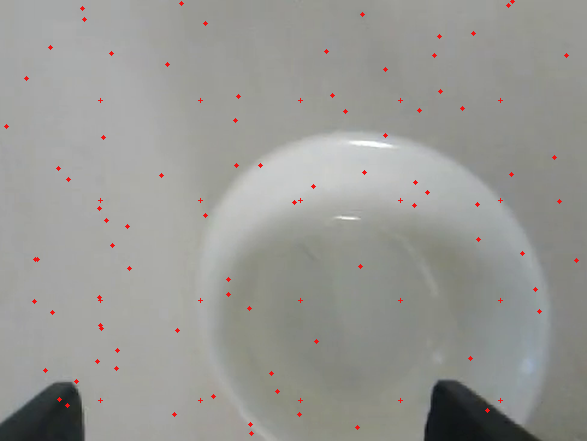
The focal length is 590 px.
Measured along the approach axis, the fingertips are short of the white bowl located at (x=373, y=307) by 0.140 metres.
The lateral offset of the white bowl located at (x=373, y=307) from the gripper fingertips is 0.052 metres right.
